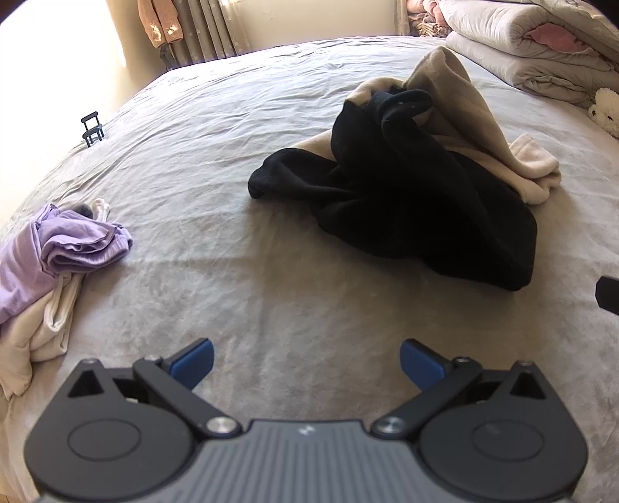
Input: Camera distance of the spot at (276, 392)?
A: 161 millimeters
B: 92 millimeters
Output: A
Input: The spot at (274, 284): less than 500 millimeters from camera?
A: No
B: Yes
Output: B
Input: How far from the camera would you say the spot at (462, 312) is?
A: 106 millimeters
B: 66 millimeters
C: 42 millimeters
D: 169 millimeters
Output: D
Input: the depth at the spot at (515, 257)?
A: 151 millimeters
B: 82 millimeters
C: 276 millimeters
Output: A
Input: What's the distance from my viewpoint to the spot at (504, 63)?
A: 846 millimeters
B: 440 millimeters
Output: B
